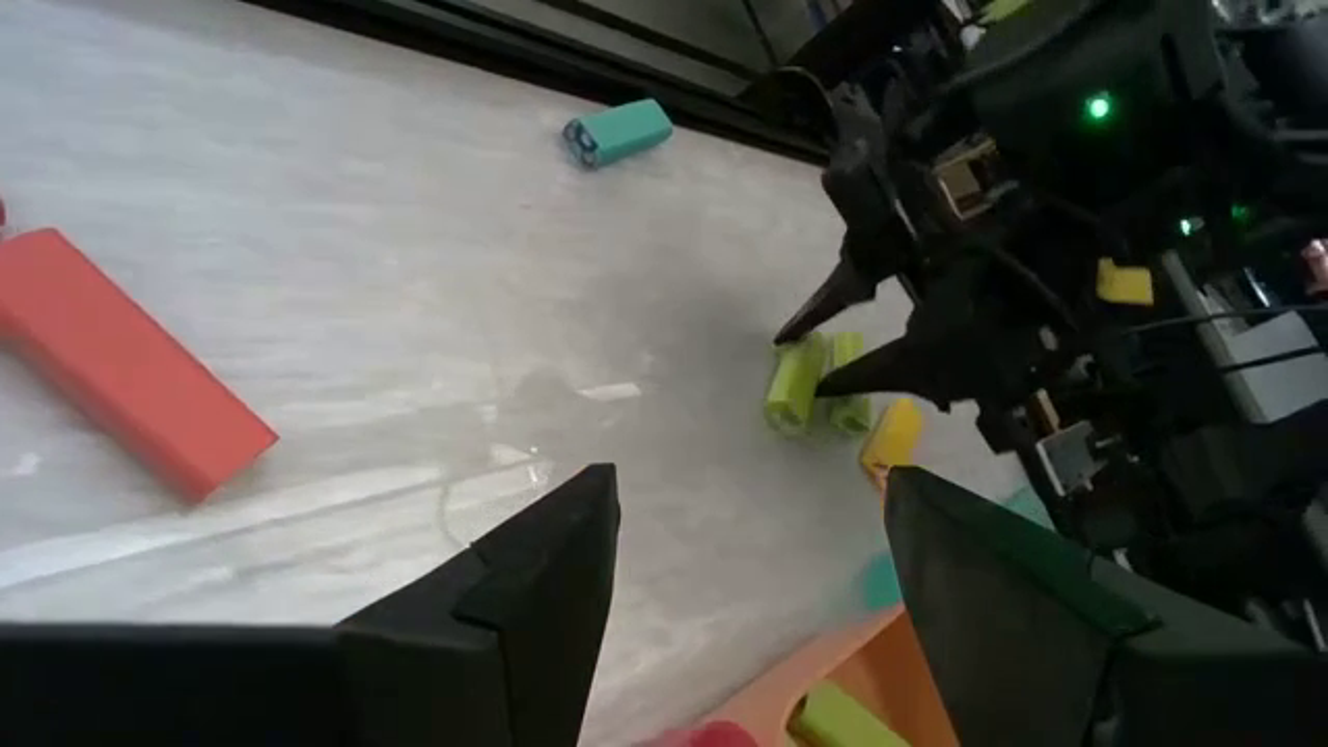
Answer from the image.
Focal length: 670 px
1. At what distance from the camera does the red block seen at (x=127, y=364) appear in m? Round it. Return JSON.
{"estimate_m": 0.17}
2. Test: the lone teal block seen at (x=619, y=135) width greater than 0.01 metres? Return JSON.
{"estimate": true}
